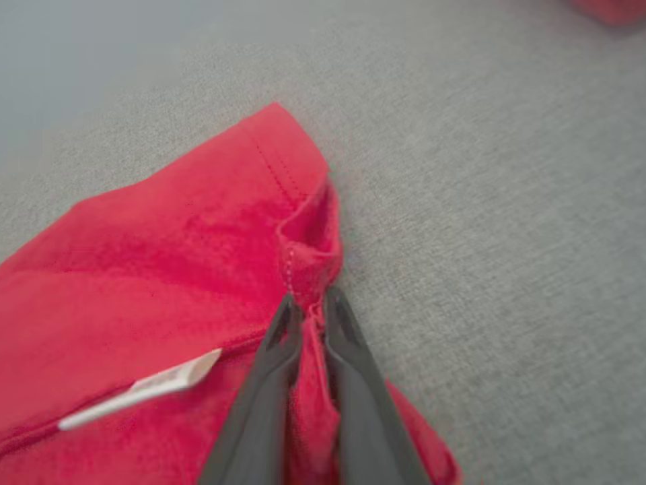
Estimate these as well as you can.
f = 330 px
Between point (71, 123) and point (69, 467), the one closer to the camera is point (69, 467).
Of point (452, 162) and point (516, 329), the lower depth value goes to point (516, 329).
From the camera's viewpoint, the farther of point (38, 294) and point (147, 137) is point (147, 137).
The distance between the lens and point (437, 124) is 125 millimeters.
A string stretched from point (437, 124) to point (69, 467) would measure 166 millimeters.
